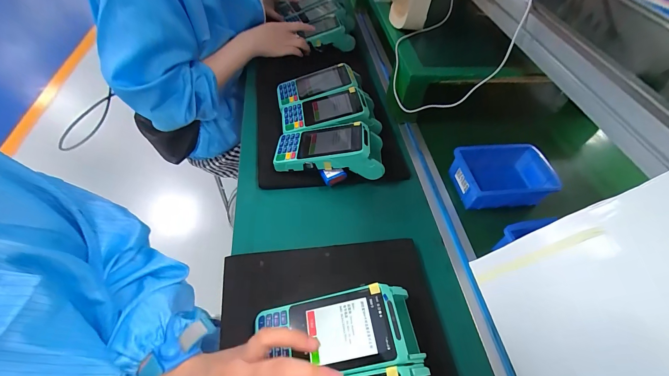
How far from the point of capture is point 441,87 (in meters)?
0.491

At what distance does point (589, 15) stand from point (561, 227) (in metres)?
0.499

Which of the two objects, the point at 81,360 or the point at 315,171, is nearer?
the point at 81,360

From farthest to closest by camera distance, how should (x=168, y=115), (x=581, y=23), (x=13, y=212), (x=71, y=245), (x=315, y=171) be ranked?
(x=581, y=23), (x=168, y=115), (x=315, y=171), (x=71, y=245), (x=13, y=212)

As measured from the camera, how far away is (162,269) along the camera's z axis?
33.6cm

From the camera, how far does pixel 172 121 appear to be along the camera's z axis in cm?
52.5

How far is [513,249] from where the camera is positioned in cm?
35.2

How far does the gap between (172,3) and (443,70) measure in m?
0.422

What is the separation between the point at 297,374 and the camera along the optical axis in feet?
0.730

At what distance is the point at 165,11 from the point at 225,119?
10.32 inches

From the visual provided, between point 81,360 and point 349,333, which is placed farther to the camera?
point 349,333

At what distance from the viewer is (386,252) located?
15.25 inches

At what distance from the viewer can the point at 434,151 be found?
63.3cm

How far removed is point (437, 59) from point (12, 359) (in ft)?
2.271

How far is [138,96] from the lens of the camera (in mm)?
474

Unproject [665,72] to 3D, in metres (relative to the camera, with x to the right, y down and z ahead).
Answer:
(0.527, -0.183, 0.463)

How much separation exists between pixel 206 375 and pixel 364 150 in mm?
311

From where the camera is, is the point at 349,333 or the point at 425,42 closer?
the point at 349,333

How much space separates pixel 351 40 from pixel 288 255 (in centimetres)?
49.4

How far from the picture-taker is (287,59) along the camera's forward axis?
0.600 m

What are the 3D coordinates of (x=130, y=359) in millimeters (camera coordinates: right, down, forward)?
(-178, 149, 254)

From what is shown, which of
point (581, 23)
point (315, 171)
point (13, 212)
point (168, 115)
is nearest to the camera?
point (13, 212)

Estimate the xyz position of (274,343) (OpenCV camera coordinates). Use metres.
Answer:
(-0.048, 0.125, 0.234)
